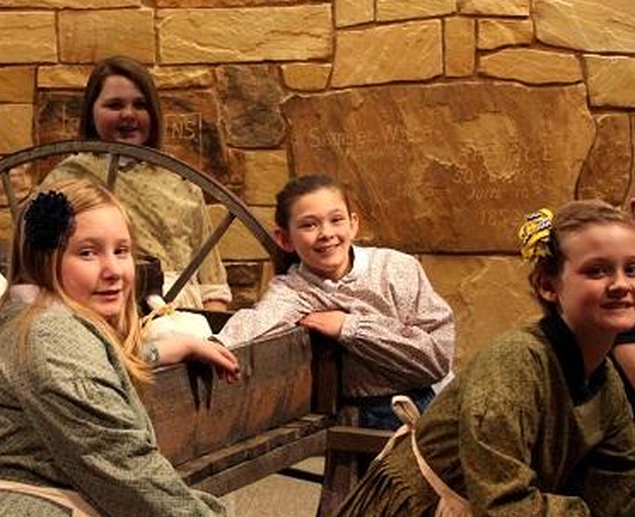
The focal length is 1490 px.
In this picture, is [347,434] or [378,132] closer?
[347,434]

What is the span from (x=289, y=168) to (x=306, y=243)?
1750 millimetres

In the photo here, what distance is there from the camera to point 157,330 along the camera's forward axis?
2349mm

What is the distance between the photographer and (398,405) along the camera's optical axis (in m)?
2.17

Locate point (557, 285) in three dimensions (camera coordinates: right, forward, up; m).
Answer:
(0.32, 1.97, -0.04)

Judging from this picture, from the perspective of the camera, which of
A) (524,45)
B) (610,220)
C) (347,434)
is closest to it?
(610,220)

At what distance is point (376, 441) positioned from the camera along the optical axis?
95.2 inches

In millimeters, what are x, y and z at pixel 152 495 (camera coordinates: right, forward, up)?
(-202, 1833, -291)

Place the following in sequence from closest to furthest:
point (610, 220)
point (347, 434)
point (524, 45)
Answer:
point (610, 220) → point (347, 434) → point (524, 45)

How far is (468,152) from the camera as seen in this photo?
4.41m

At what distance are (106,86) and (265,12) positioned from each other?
128 centimetres

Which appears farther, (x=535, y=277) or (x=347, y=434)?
(x=347, y=434)

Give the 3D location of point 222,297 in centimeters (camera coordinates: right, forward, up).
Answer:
(-21, 327, -9)

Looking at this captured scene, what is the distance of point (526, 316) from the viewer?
14.6 ft

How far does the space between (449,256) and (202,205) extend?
1261mm

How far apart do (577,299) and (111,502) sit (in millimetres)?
645

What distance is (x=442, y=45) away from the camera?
4.38m

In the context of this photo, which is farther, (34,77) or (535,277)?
(34,77)

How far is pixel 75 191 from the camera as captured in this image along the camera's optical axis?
197 cm

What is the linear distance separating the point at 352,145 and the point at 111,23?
802mm

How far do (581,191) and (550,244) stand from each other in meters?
2.49

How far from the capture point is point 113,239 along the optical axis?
1970mm

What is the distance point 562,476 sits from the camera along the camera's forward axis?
2045 mm
